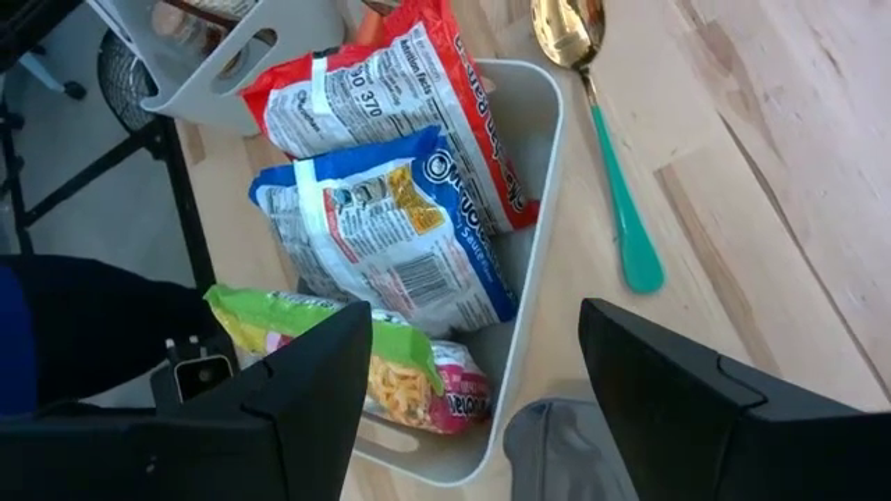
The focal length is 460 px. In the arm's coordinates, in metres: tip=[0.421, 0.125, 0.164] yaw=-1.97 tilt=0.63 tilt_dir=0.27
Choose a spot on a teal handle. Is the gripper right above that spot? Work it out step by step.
Teal handle: at (642, 266)
Going straight down, the gripper lands at: (582, 310)
Error right in the image ≈ 0.033 m
Error up in the image ≈ 0.025 m
Image right, in the arm's axes = (cos(yaw), sin(yaw)) = (cos(-1.97), sin(-1.97)) = (-0.389, -0.921)
Image up, in the arm's axes = (-sin(yaw), cos(yaw)) = (0.921, -0.389)
Move = error right · image right + error up · image up = 0.033 · (-0.389, -0.921) + 0.025 · (0.921, -0.389) = (0.010, -0.040) m
Goal = tip + move = (0.421, 0.125) + (0.010, -0.040) = (0.431, 0.085) m
Distance to move = √(0.010² + (-0.040)²) = 0.041 m
Lined up (within 0.02 m)? 0.041 ≥ 0.02, so no
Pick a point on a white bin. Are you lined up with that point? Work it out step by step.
White bin: at (447, 459)
Going straight down, the gripper lands at: (582, 310)
Error right in the image ≈ -0.053 m
Error up in the image ≈ -0.068 m
Image right, in the arm's axes = (cos(yaw), sin(yaw)) = (cos(-1.97), sin(-1.97)) = (-0.389, -0.921)
Image up, in the arm's axes = (-sin(yaw), cos(yaw)) = (0.921, -0.389)
Move = error right · image right + error up · image up = -0.053 · (-0.389, -0.921) + (-0.068) · (0.921, -0.389) = (-0.042, 0.075) m
Goal = tip + move = (0.421, 0.125) + (-0.042, 0.075) = (0.379, 0.200) m
Distance to move = √((-0.042)² + 0.075²) = 0.086 m
Lined up (within 0.02 m)? 0.086 ≥ 0.02, so no
